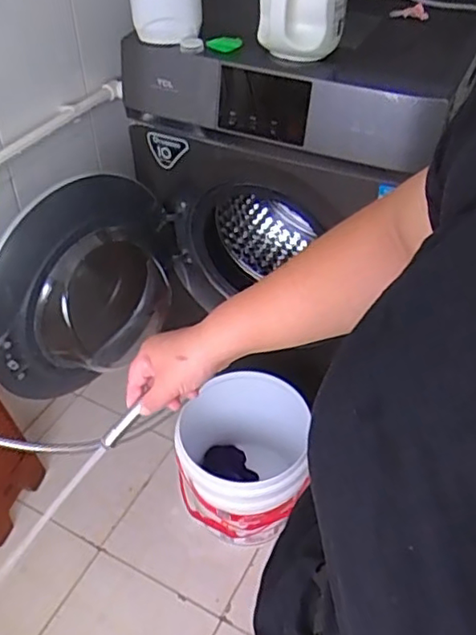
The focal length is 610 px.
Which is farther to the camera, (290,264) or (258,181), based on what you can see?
(258,181)

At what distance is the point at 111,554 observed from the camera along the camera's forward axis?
1303 mm

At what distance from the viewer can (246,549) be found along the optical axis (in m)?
1.279

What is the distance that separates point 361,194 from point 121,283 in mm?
547

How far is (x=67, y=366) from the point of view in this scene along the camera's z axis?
3.884 ft

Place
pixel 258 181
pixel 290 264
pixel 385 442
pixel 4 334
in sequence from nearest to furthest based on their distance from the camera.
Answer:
pixel 385 442 < pixel 290 264 < pixel 4 334 < pixel 258 181

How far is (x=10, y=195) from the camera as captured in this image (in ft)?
4.061

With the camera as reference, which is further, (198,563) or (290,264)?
(198,563)

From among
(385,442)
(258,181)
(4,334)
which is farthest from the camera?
(258,181)

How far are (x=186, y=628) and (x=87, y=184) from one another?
0.880 metres

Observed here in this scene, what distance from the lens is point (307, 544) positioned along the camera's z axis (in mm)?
400

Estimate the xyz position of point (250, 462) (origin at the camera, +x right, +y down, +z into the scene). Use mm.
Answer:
(28, 334, 1397)

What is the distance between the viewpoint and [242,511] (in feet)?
3.764

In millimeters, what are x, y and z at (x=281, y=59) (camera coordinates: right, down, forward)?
(72, -426, 1011)

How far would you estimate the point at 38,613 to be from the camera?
1.227 meters

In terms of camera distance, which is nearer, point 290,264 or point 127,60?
point 290,264

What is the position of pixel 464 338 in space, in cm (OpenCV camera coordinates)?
(8.6, 0.8, 23.0)

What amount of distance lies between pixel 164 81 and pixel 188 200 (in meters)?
0.253

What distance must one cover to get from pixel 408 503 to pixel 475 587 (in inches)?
1.41

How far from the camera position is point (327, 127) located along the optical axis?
100.2 centimetres

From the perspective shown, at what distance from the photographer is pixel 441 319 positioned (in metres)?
0.242

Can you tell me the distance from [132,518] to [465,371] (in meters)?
1.247

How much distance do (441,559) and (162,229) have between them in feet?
3.673
